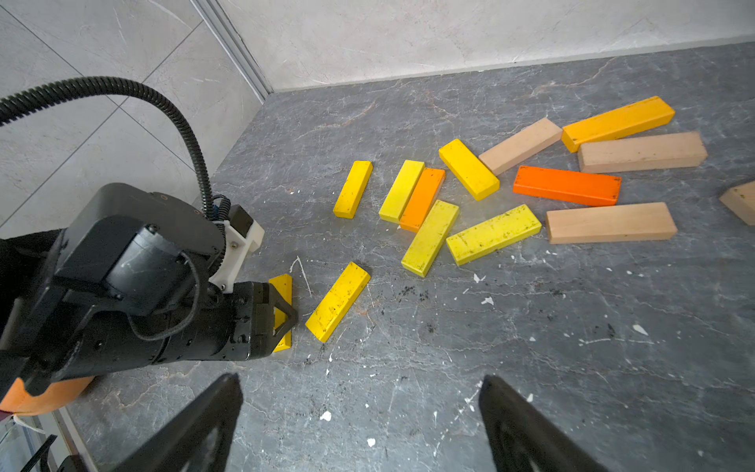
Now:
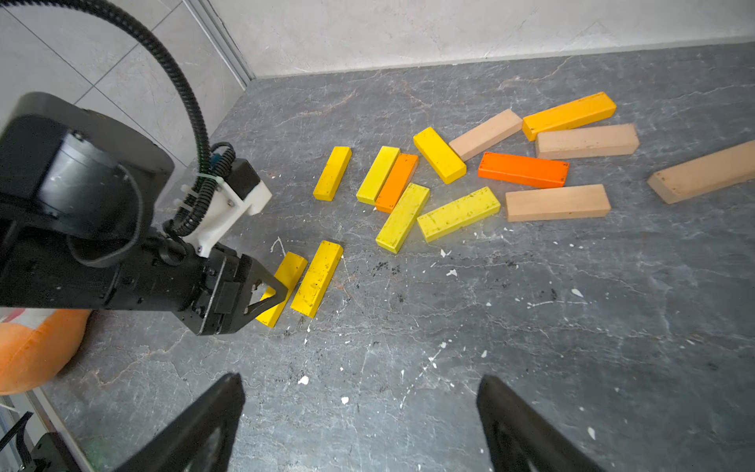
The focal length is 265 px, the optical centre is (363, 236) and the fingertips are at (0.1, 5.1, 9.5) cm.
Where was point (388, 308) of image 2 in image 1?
[417, 339]
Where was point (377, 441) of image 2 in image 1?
out of view
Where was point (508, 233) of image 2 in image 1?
[551, 256]
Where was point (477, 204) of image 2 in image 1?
[514, 224]
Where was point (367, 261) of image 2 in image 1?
[392, 285]
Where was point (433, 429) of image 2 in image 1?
out of view
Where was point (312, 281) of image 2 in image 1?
[331, 304]
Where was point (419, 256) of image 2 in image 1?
[449, 281]
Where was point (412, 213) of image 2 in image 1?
[440, 233]
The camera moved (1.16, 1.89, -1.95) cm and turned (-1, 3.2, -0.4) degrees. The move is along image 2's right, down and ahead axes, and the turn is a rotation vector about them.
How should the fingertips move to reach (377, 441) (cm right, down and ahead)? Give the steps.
Same point in image 1: out of view, so can't triangulate
Estimated depth ≈ 24.3 cm
Right of the camera ≈ 1.3 cm
Down from the camera ≈ 17.6 cm
Offset = (right, down, depth) − fingertips = (1.3, 17.6, 24.3) − (0.1, 5.1, 9.5) = (1.2, 12.5, 14.8) cm
Would the fingertips close on that exact spot? no
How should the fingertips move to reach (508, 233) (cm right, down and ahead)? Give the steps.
Same point in image 1: (551, 256)
Lens distortion: small
Corrected for the turn = (551, 256) rotated by (1, -3.2, 0.4) degrees = (529, 252)
Parallax in x = 529 − 508 = 21 px
Pixels from centre = 529 − 363 = 166 px
Depth = (focal length × move right − pixels from centre × move ahead) ÷ parallax = (265 × 1.16 − 166 × (-1.95)) ÷ 21 = (307.4 − (-323.7)) ÷ 21 = 631.1 ÷ 21 = 30.1 cm
Right of the camera = (x − centre x) × depth ÷ focal length = (508 − 363) × 30.1 ÷ 265 = 16.5 cm
Down from the camera = (y − centre y) × depth ÷ focal length = (233 − 236) × 30.1 ÷ 265 = -0.3 cm
Offset = (right, down, depth) − fingertips = (16.5, -0.3, 30.1) − (0.1, 5.1, 9.5) = (16.4, -5.4, 20.6) cm
Would the fingertips close on that exact spot? no
